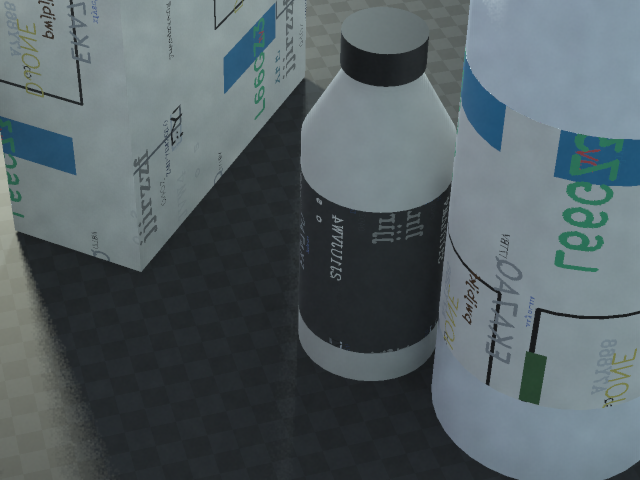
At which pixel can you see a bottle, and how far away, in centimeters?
(374,203), 50.4 centimeters

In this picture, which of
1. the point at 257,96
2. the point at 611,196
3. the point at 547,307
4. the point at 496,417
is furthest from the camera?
the point at 257,96

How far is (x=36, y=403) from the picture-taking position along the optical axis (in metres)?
0.55

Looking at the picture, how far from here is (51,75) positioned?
55.9 cm

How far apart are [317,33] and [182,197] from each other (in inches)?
6.58

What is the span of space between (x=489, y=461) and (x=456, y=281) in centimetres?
7.4

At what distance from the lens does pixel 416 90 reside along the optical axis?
0.49m

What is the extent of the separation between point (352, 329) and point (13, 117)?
0.536 ft

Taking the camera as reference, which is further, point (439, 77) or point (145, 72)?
point (439, 77)

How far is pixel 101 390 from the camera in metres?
0.55

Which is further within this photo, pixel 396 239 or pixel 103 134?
pixel 103 134

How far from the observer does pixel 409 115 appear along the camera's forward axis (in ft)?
1.62

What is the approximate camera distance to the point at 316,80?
28.29 inches

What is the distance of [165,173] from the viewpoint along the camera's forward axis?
0.60 m

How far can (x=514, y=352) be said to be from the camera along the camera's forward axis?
48.7 centimetres

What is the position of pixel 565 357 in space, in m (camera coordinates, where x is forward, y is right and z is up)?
(0.481, 0.082, -0.039)

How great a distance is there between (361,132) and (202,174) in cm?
15.6

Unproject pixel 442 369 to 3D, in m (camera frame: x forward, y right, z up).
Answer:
(0.530, 0.045, -0.047)
